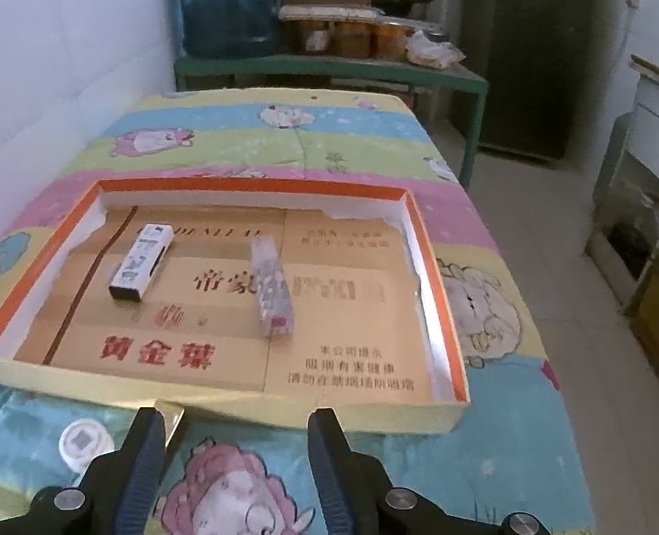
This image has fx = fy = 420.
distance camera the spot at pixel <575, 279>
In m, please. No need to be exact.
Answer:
The depth is 1.27 metres.
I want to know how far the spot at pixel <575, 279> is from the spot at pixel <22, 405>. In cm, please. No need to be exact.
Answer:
It's about 149 centimetres.
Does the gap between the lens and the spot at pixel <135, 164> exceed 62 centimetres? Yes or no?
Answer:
No.
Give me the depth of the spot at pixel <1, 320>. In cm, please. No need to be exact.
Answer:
Roughly 22 centimetres from the viewpoint.
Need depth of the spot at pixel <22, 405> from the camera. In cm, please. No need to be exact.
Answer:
Roughly 20 centimetres from the viewpoint.
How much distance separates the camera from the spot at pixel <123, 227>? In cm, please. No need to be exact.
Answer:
Close to 35 centimetres.
